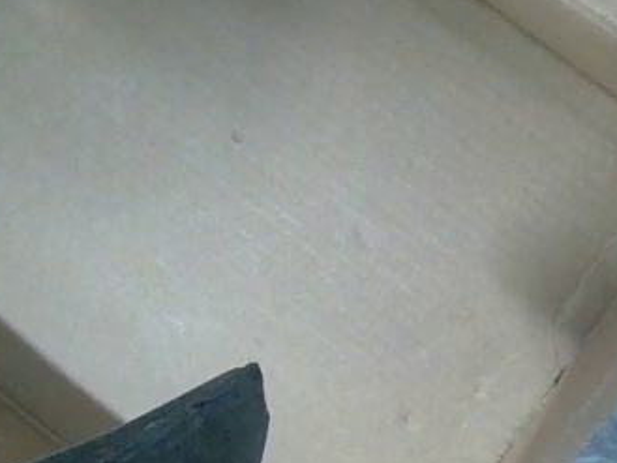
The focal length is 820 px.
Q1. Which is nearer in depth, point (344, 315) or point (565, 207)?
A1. Between point (344, 315) and point (565, 207), the one that comes first in depth is point (565, 207).

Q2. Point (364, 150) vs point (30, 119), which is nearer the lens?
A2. Of the two, point (364, 150) and point (30, 119), the one nearest the camera is point (364, 150).

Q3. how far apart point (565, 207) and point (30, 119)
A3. The segment joining point (565, 207) and point (30, 119) has a length of 15.4 cm.

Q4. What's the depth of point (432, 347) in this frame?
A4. The scene depth at point (432, 347) is 21.4 cm.

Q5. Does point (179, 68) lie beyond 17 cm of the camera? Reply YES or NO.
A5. YES

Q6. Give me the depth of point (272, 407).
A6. The camera sees point (272, 407) at a depth of 23.6 cm.

